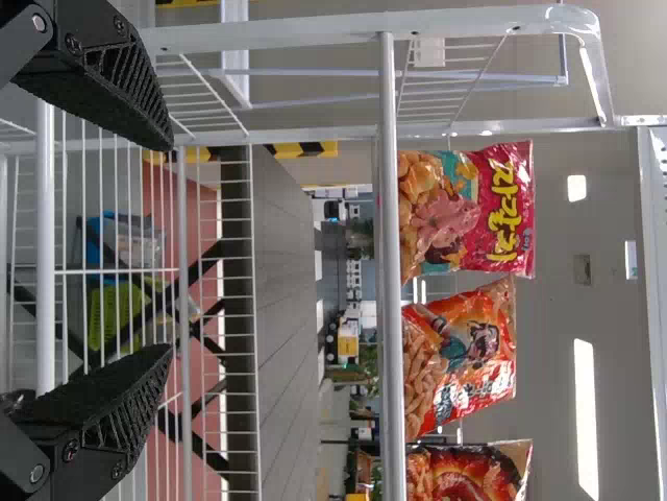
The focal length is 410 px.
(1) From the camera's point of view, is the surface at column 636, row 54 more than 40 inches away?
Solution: yep
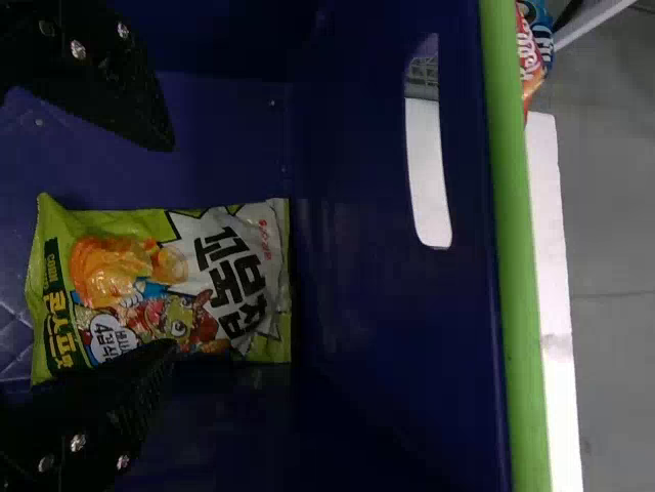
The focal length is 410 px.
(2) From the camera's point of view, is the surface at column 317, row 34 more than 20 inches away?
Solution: nope
